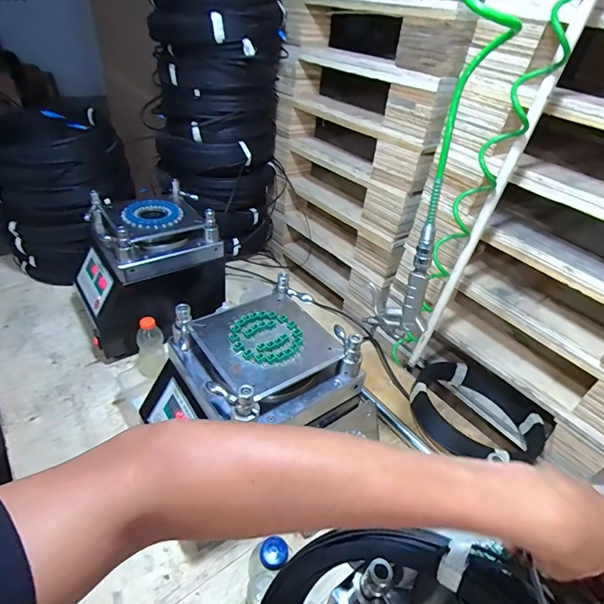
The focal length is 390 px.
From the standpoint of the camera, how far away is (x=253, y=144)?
41.94 inches

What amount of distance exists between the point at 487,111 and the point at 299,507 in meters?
0.767

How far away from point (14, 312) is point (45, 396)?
0.282 m

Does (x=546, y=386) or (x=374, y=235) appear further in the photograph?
(x=374, y=235)

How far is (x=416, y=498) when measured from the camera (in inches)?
9.23

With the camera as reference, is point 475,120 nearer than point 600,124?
No

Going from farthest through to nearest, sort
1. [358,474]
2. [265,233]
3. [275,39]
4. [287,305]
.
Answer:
[265,233] → [275,39] → [287,305] → [358,474]

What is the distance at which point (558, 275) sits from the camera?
0.697 meters

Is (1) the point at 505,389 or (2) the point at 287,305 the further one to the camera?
(1) the point at 505,389

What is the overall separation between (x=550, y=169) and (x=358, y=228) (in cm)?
46.8

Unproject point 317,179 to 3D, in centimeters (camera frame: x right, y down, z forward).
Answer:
(5.4, -41.4, 133.0)

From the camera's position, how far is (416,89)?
2.751ft

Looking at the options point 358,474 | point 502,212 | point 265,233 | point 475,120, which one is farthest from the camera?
point 265,233

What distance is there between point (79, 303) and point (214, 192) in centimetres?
45.0

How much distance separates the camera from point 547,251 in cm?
72.1

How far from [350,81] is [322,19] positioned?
20.3 centimetres

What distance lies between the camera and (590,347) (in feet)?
2.305

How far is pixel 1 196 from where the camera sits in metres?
0.867

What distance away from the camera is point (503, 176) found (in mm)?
668

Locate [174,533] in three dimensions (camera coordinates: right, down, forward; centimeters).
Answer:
(-7.5, 13.6, 23.0)

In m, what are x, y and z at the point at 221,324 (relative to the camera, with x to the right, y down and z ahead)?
(-0.118, 0.033, 0.576)

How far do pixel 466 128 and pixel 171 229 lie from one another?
613 mm

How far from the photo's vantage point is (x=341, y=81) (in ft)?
3.849
